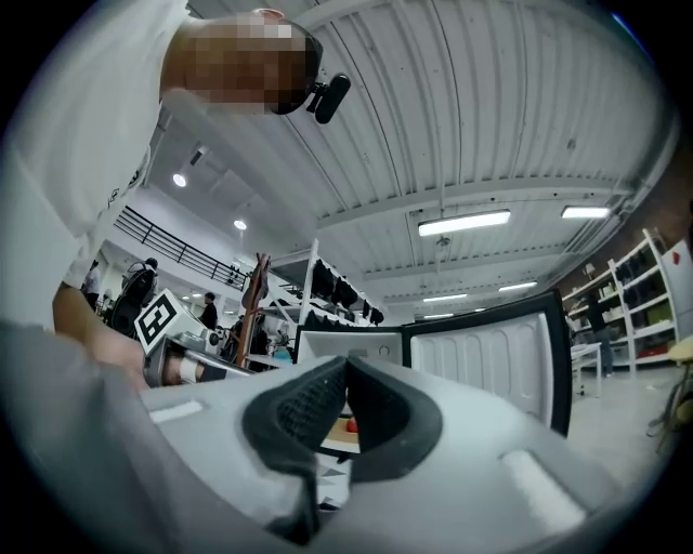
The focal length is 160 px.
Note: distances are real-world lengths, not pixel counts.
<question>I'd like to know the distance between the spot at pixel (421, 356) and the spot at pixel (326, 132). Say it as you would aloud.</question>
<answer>One hundred eighty-six centimetres.</answer>
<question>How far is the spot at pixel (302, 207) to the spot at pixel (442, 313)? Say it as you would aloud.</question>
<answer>Four hundred forty-two centimetres.</answer>
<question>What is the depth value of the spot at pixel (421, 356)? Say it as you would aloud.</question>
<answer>Forty centimetres.</answer>
